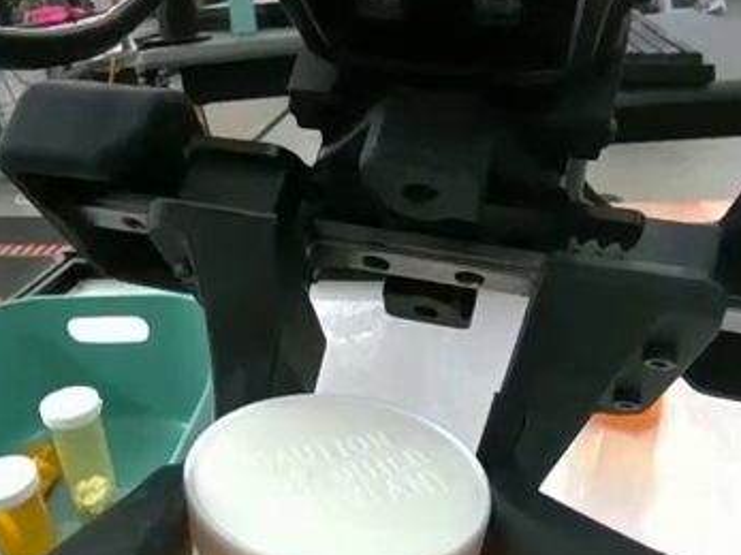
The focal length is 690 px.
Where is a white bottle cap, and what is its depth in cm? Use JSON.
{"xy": [69, 406], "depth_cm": 31.2}
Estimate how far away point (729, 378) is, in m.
0.14
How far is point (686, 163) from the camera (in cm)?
74.9
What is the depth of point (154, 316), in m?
0.37
